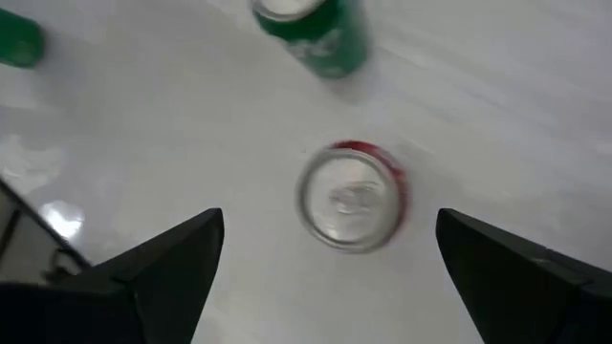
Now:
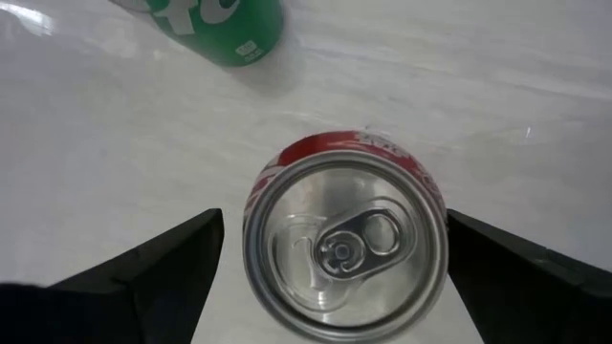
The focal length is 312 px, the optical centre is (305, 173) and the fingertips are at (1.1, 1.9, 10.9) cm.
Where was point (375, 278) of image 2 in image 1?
[358, 219]
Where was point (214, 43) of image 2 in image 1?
[316, 64]
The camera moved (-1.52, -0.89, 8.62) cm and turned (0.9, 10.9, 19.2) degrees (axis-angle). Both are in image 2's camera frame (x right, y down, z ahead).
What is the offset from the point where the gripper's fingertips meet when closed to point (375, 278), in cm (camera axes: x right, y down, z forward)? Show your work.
In image 1: (358, 219)
Lens distortion: small
Without the rotation = (358, 219) rotated by (-0.9, -10.9, -19.2) degrees = (312, 213)
Disparity in y = 213 − 278 = -65 px
Pixels from centre = 213 − 173 = 40 px
Depth = (focal length × move down − pixels from centre × move ahead) ÷ disparity = (312 × (-0.89) − 40 × 8.62) ÷ (-65) = (-277.68 − 344.8) ÷ (-65) = -622.48 ÷ (-65) = 9.6 cm
Right of the camera = (x − centre x) × depth ÷ focal length = (375 − 305) × 9.6 ÷ 312 = 2.2 cm
Down from the camera = (y − centre y) × depth ÷ focal length = (278 − 173) × 9.6 ÷ 312 = 3.2 cm
Offset = (right, down, depth) − fingertips = (2.2, 3.2, 9.6) − (1.1, 1.9, 10.9) = (1.1, 1.3, -1.3) cm
Between the fingers? yes
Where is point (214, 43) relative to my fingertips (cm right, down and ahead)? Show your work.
In image 1: (316, 64)
Lens distortion: small
Without the rotation = (316, 64) rotated by (-0.9, -10.9, -19.2) degrees = (221, 79)
Disparity in y = 79 − 43 = 36 px
Pixels from centre = 79 − 173 = -94 px
Depth = (focal length × move down − pixels from centre × move ahead) ÷ disparity = (312 × (-0.89) − (-94) × 8.62) ÷ 36 = (-277.68 − (-810.28)) ÷ 36 = 532.6 ÷ 36 = 14.8 cm
Right of the camera = (x − centre x) × depth ÷ focal length = (214 − 305) × 14.8 ÷ 312 = -4.3 cm
Down from the camera = (y − centre y) × depth ÷ focal length = (43 − 173) × 14.8 ÷ 312 = -6.2 cm
Offset = (right, down, depth) − fingertips = (-4.3, -6.2, 14.8) − (1.1, 1.9, 10.9) = (-5.4, -8.1, 3.9) cm
Between the fingers? no
